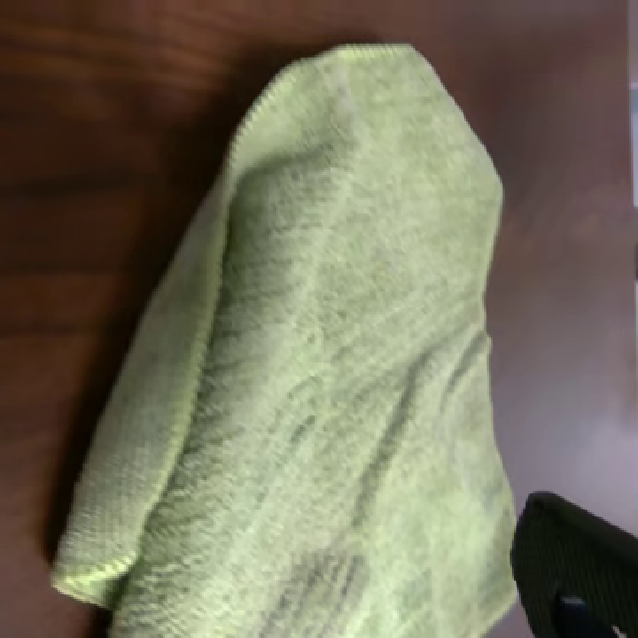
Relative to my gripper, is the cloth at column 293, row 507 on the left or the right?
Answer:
right
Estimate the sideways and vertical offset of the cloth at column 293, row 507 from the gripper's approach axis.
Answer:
right 2.0 cm and down 7.0 cm
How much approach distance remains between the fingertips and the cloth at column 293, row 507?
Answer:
roughly 7.6 cm
